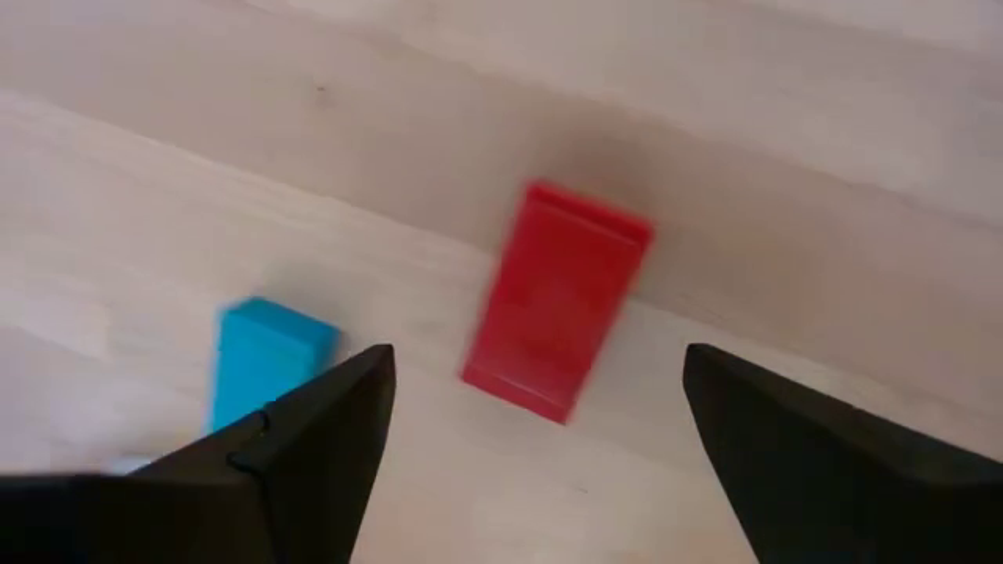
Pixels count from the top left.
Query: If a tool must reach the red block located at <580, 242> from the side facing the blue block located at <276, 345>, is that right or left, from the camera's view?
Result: left
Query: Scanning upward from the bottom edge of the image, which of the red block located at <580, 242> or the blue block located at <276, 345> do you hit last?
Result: the red block
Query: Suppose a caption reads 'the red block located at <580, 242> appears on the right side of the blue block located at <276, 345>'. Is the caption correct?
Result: yes
